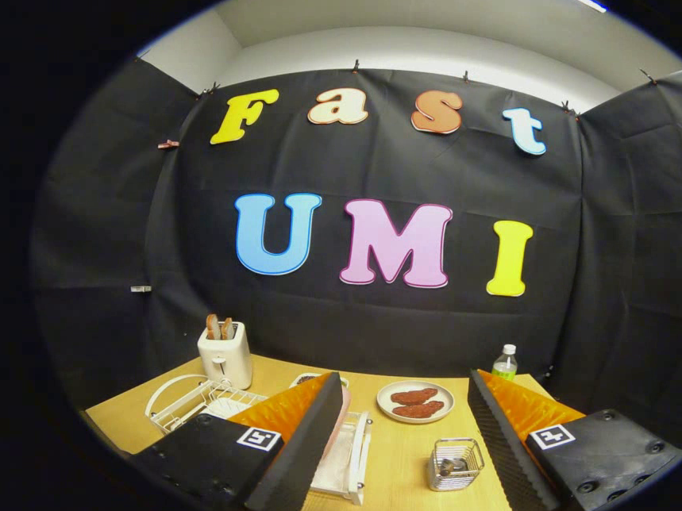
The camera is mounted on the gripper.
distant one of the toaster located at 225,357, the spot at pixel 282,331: the spot at pixel 282,331
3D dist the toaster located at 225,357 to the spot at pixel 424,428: 49.5 centimeters
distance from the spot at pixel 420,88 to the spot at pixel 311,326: 110.8 centimeters
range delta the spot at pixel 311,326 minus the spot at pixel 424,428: 36.6 centimeters
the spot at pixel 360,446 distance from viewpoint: 32.2 centimeters
